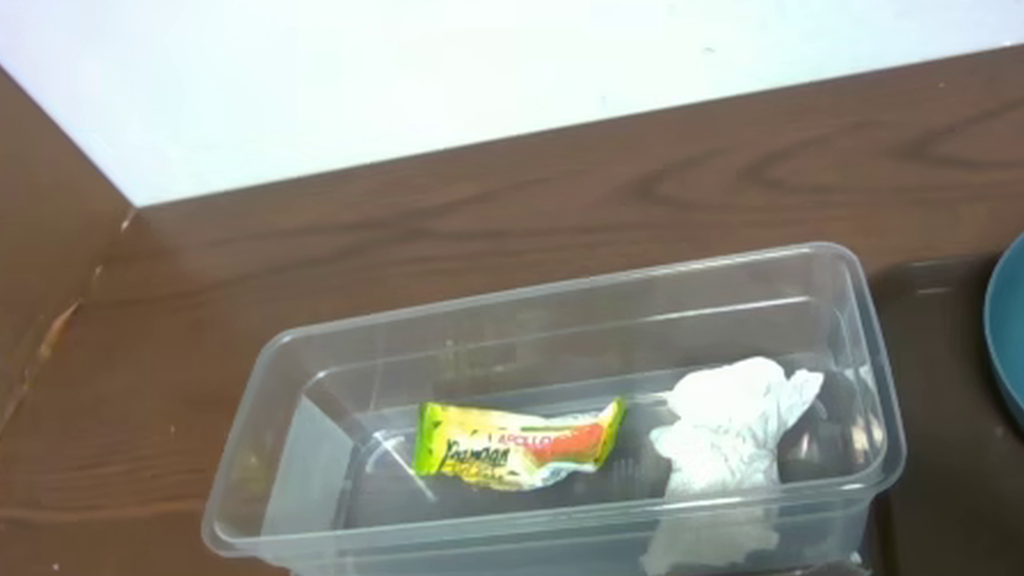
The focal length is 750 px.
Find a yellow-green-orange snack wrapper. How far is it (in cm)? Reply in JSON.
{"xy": [506, 451], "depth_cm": 42.6}
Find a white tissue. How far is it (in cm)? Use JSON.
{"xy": [739, 401], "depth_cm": 39.5}
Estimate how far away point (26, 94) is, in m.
0.65
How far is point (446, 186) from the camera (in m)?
0.63
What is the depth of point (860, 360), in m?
0.34
